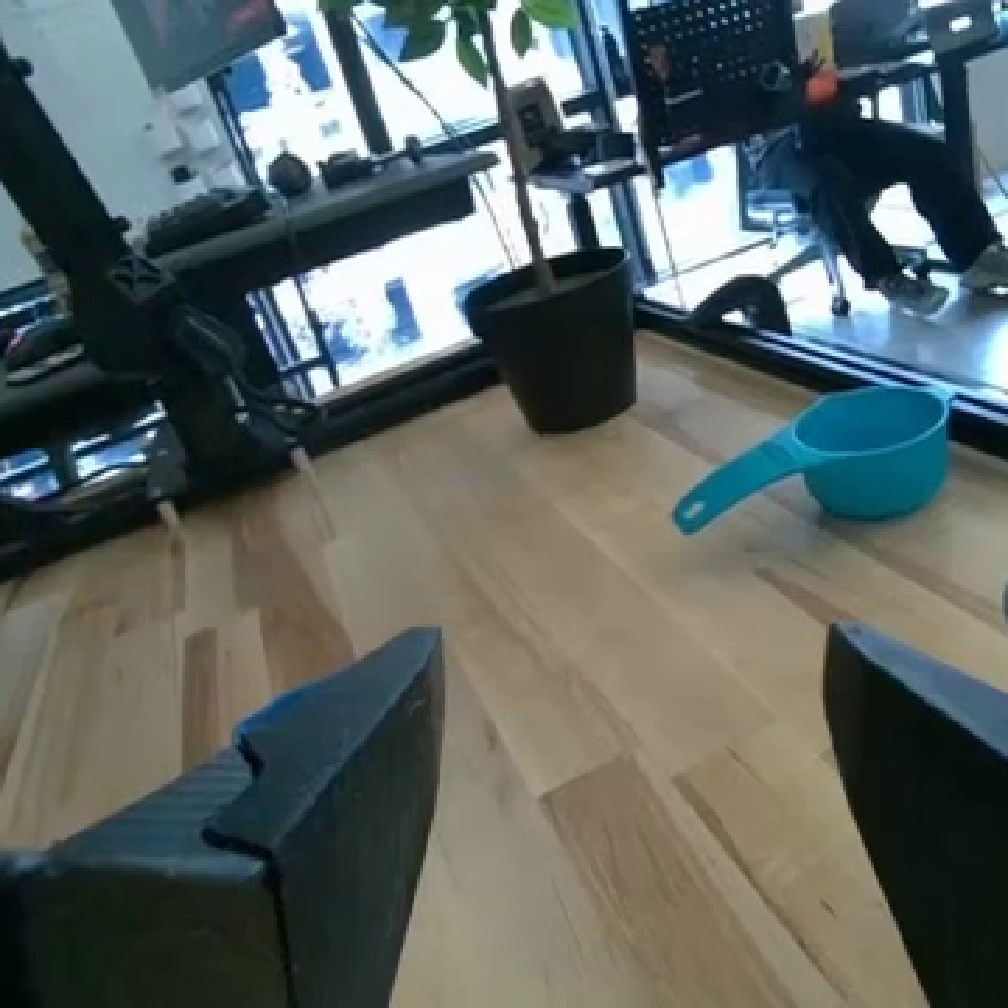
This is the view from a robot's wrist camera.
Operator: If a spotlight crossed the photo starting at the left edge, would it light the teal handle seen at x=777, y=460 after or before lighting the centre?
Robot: After
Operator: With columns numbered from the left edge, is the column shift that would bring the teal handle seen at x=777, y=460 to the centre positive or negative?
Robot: Negative
